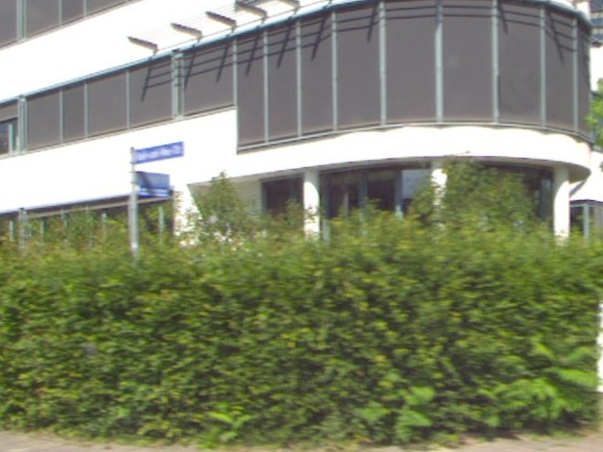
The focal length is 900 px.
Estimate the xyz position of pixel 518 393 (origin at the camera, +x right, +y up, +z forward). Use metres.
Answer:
(2.13, -1.57, 8.60)

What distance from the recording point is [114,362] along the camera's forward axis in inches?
364

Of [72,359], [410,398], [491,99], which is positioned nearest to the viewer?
[410,398]

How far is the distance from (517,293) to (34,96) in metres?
20.3

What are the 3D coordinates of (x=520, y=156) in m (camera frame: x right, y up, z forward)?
(4.32, 1.32, 17.50)

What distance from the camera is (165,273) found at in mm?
9214

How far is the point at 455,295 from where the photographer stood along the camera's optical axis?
28.0 feet

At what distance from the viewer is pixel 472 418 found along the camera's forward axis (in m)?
8.70

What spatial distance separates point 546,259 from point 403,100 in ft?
29.3

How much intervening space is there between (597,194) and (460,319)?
18649 millimetres

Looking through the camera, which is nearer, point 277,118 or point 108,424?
point 108,424

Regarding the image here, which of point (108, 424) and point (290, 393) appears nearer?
point (290, 393)

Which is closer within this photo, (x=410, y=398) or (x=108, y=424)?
(x=410, y=398)

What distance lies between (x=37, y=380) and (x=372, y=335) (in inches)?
164

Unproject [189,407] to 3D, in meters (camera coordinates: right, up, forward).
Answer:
(-1.11, -1.76, 9.00)

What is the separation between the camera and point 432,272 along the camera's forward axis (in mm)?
8571

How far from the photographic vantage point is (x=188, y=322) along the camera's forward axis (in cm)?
895

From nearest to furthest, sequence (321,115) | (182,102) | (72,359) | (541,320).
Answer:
(541,320) → (72,359) → (321,115) → (182,102)

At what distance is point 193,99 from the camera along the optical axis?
2138 centimetres

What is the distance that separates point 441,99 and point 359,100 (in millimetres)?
1671

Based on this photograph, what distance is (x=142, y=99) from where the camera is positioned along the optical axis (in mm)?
22784

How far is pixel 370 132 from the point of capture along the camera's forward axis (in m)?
17.8

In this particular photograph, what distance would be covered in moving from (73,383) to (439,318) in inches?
160
